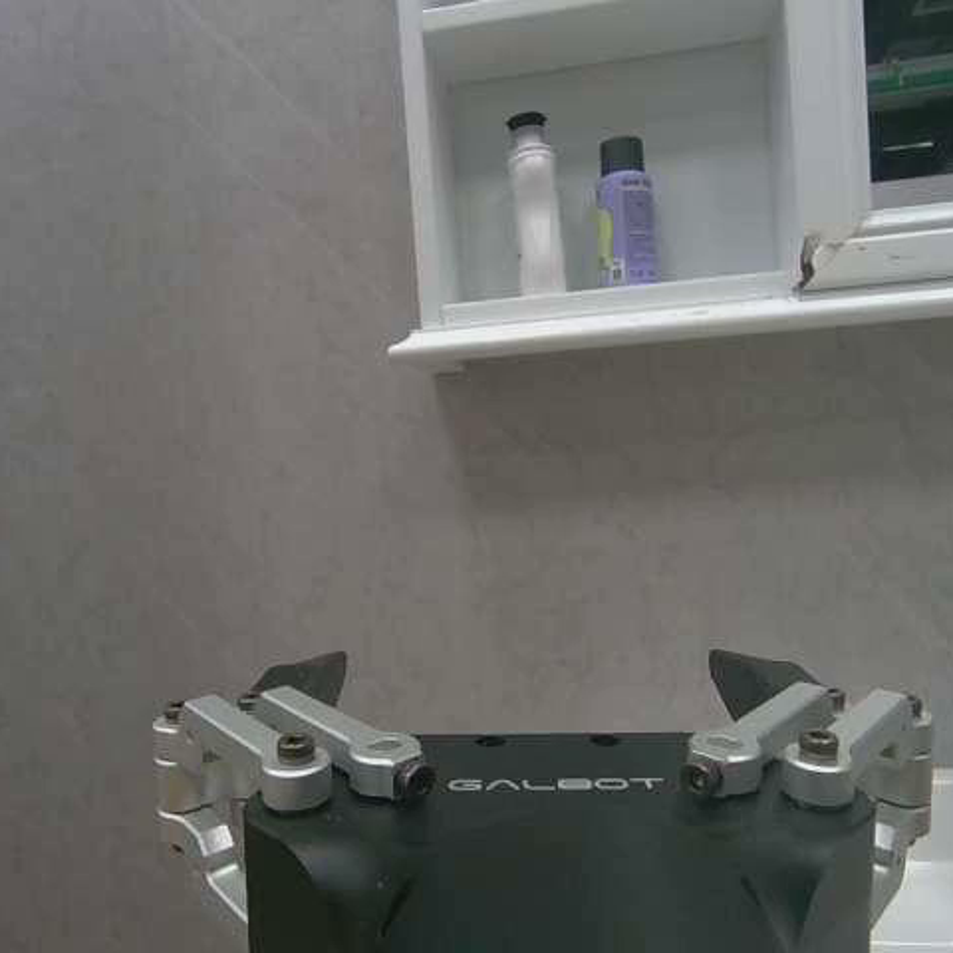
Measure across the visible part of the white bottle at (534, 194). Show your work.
True span ≈ 13.4 cm
Edge pixels: (527, 114), (543, 292)
Span in pixels = √((543 - 527)² + (292 - 114)²) = 179 px
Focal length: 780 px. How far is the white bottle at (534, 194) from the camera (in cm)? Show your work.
Depth = focal length · true span / span in pixels = 780 · 13.4 / 179 = 58.4 cm
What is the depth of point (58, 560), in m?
0.75
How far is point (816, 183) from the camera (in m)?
0.51
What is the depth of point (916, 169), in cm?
56.4
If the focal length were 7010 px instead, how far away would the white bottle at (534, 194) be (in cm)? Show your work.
Depth = focal length · true span / span in pixels = 7010 · 13.4 / 179 = 524.8 cm
